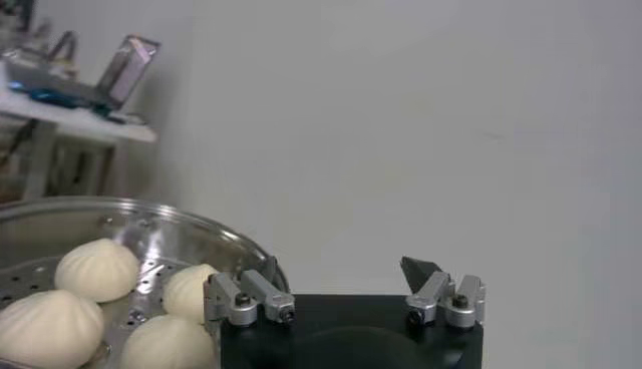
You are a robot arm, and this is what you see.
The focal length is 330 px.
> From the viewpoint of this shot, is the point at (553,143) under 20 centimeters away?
no
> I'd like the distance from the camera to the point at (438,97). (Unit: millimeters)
about 474 millimeters
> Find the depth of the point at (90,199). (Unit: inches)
about 16.0 inches
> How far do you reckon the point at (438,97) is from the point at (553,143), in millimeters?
about 161 millimeters
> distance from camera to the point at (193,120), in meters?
about 0.999 meters
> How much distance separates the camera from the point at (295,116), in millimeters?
about 686 millimeters
